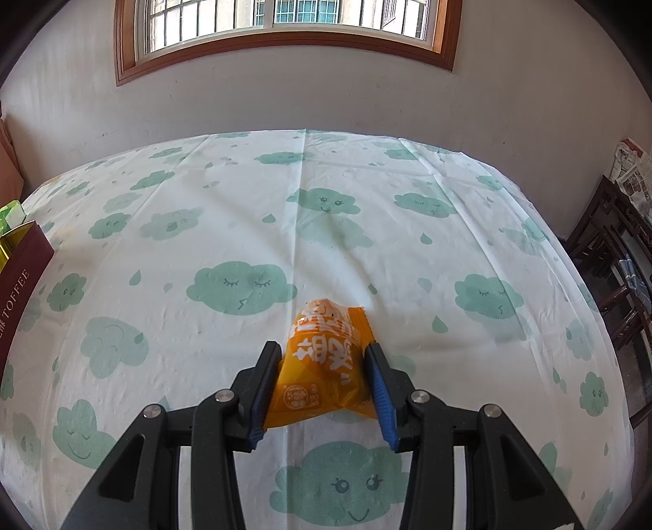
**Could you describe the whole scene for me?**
A black two-fingered gripper is positioned around a small orange packet on a table covered with a white cloth printed with green clouds. A dark red box sits at the left edge, and dark wooden furniture stands at the right. Behind the table is a plain pale wall with a wood-framed window.

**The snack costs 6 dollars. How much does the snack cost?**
The snack costs 6 dollars.

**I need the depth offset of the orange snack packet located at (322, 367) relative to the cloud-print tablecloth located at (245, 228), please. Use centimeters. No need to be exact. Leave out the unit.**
-10

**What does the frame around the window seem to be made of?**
Brown wood

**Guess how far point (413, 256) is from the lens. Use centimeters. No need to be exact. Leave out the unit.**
18

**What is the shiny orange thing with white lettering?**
It looks like a small sealed snack packet.

